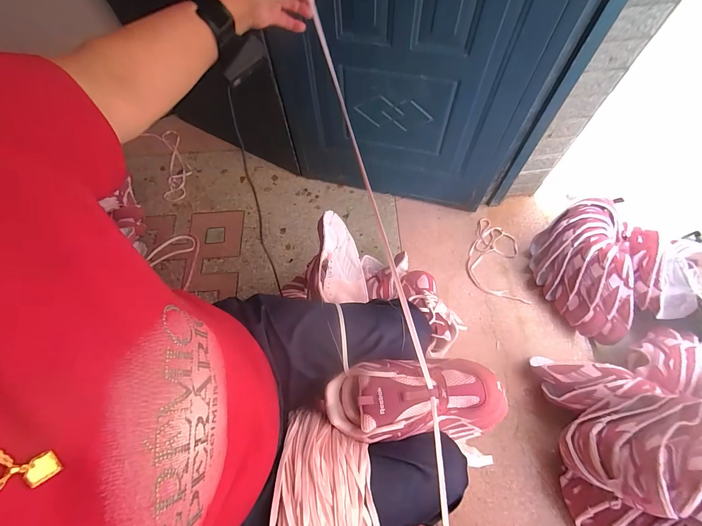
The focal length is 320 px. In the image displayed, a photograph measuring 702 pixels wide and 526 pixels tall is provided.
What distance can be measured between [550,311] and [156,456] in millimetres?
1084

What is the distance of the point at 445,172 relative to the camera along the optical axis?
38.16 inches

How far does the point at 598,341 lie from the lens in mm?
957

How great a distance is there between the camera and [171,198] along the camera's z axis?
1272 millimetres

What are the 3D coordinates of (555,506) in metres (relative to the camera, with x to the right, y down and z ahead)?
(0.499, 0.596, 0.793)

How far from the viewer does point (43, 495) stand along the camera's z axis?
6.12 inches

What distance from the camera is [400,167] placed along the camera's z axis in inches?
39.08

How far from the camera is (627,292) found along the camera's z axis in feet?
2.93

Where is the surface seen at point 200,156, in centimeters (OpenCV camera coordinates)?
(-63.9, -45.4, 137.9)

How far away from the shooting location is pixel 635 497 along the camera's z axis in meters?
0.61

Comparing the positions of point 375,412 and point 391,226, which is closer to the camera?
point 375,412

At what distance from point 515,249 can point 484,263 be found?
12.4 centimetres

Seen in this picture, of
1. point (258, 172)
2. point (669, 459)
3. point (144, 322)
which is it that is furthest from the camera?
point (258, 172)

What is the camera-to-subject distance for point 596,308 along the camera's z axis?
3.008 ft

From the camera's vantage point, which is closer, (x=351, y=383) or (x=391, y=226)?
(x=351, y=383)

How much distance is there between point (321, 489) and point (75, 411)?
33.2 cm

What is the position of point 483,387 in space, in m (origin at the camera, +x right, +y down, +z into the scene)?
(0.191, 0.179, 0.467)

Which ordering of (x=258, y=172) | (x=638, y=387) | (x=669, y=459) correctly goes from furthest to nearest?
1. (x=258, y=172)
2. (x=638, y=387)
3. (x=669, y=459)

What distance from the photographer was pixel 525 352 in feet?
3.07

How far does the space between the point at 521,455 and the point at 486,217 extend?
728 mm

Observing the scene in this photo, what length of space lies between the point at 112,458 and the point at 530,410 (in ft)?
3.22

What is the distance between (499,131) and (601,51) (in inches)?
10.17

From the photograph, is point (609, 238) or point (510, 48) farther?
point (609, 238)
